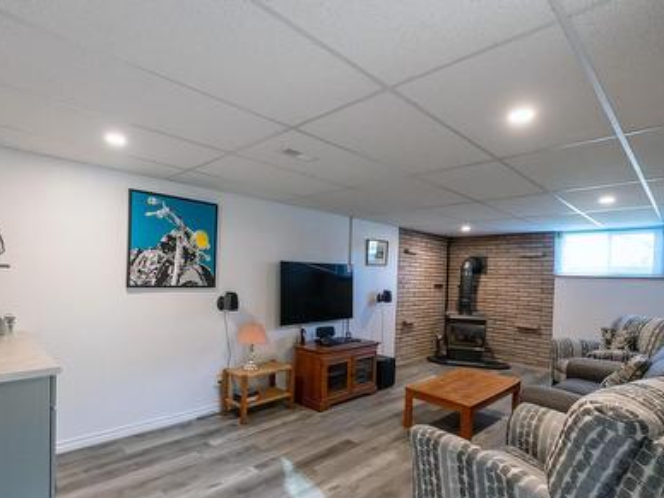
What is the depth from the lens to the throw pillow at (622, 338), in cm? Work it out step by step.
Edges: (610, 340), (636, 340)
Real size across the view ≈ 29.3 cm
Size in pixels = 636 - 610 = 26 px
Focal length ≈ 380 px
Depth = focal length · real size / size in pixels = 380 · 29.3 / 26 = 428.2 cm
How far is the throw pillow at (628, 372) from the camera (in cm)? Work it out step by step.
Edges: (603, 387), (647, 356)
Real size across the view ≈ 37.6 cm
Size in pixels = √((647 - 603)² + (387 - 356)²) = 54 px
Depth = focal length · real size / size in pixels = 380 · 37.6 / 54 = 264.6 cm
